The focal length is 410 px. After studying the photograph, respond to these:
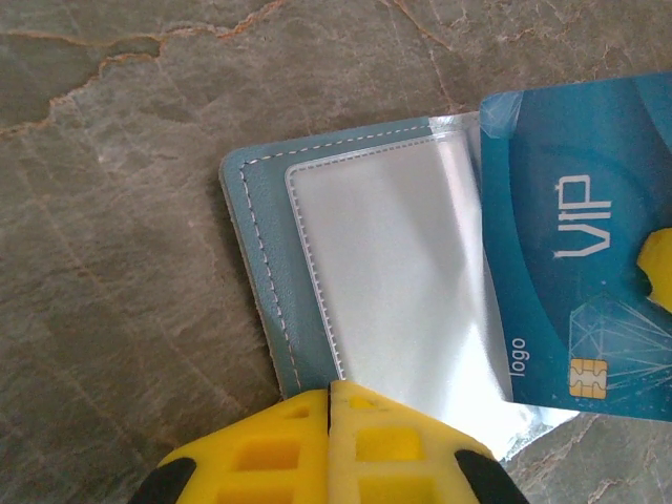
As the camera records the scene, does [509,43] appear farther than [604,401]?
Yes

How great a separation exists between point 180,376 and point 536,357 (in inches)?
3.68

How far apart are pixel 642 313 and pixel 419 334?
5.5cm

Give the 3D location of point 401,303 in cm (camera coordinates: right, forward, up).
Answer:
(1.8, 10.3, -1.3)

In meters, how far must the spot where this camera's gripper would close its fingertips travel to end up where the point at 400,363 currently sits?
0.020

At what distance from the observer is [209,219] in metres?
0.088

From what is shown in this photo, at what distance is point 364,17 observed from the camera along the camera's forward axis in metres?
0.112

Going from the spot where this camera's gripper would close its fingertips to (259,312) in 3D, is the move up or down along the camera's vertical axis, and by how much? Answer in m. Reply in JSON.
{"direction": "up", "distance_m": 0.022}

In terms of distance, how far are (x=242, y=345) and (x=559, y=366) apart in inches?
3.37

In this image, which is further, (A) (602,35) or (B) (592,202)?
(A) (602,35)

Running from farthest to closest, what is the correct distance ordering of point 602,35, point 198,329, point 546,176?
point 602,35
point 546,176
point 198,329

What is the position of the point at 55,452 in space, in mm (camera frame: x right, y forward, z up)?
(-48, 72, -35)

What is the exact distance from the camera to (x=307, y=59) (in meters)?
0.102

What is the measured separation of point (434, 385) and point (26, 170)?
3.96 inches

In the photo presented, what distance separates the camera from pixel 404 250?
104 millimetres

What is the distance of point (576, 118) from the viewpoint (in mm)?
100

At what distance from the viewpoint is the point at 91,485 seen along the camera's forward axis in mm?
74

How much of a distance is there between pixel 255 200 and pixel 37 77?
1.77 inches

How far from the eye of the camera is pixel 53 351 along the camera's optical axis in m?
0.073

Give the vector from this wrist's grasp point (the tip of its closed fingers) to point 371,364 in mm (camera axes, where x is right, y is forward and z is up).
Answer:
(8, 5, 8)

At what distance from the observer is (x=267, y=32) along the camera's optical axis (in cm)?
9.7

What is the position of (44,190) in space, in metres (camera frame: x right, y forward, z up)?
(-0.052, 0.074, 0.011)

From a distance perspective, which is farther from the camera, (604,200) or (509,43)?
(509,43)

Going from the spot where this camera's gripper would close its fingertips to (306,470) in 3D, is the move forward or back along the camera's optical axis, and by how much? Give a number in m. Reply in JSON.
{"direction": "back", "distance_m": 0.035}

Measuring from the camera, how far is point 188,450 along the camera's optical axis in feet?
0.212

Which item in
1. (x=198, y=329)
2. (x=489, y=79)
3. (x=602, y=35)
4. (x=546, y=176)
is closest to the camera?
(x=198, y=329)

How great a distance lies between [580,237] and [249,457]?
9.4 cm
